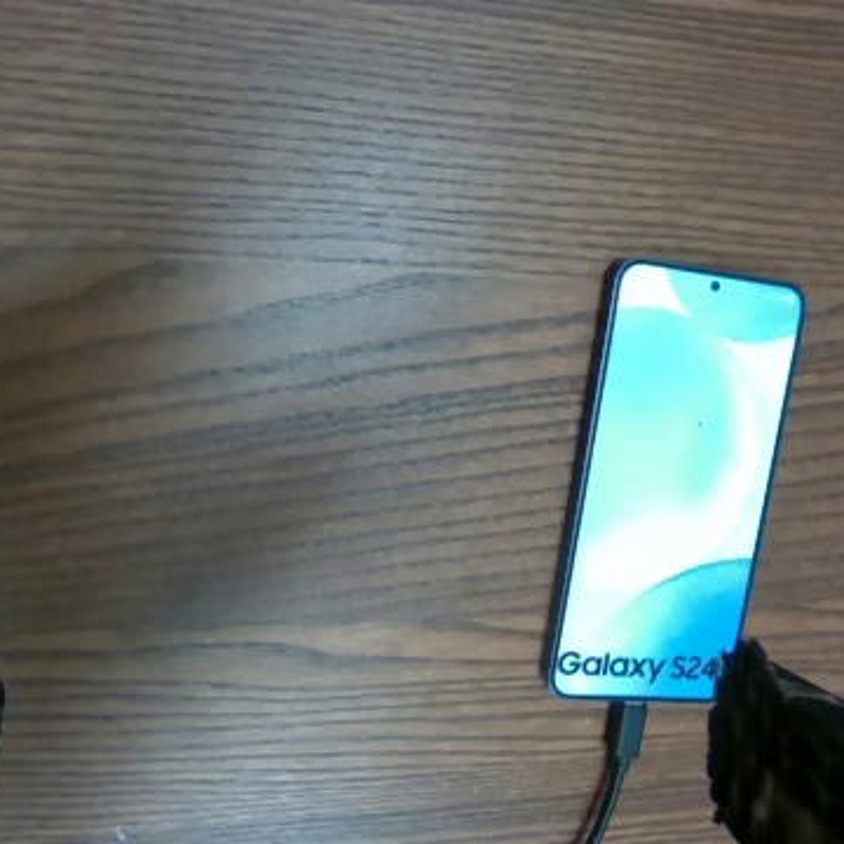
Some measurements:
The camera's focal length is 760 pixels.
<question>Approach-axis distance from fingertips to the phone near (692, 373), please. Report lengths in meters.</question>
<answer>The gripper's remaining advance to be level with the phone near (692, 373) is 0.176 m.</answer>
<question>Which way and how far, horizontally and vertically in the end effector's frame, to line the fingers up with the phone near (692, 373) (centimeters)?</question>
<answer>In the gripper's frame, pointing the fingers straight at the phone near (692, 373) calls for a shift of 11.6 cm to the right and 2.9 cm down.</answer>
